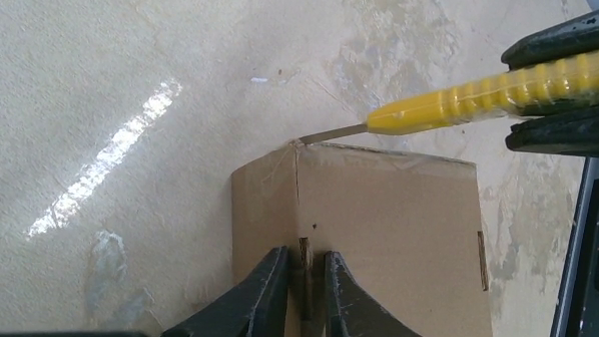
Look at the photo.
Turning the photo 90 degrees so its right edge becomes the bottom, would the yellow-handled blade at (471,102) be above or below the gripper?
below

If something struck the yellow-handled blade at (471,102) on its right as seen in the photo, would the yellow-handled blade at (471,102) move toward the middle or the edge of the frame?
the middle

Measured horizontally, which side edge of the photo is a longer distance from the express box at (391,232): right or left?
left

